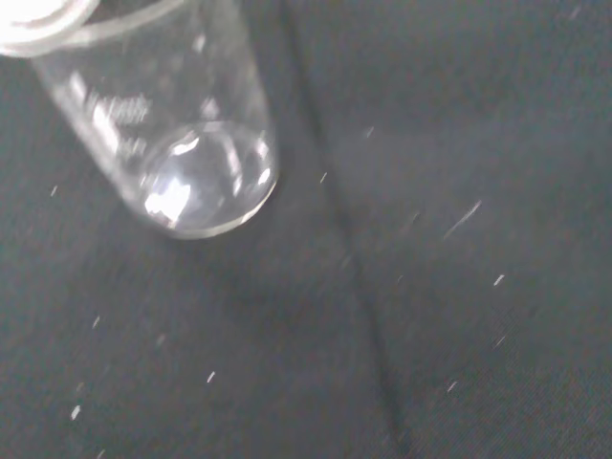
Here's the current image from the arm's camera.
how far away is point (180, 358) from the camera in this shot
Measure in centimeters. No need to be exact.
20cm
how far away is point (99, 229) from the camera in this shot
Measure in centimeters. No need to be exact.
23cm
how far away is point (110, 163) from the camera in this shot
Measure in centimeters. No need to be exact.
19cm
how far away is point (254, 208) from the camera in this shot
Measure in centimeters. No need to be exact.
22cm
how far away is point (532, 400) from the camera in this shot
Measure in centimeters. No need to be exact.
18cm
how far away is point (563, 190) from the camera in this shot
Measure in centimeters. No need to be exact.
22cm
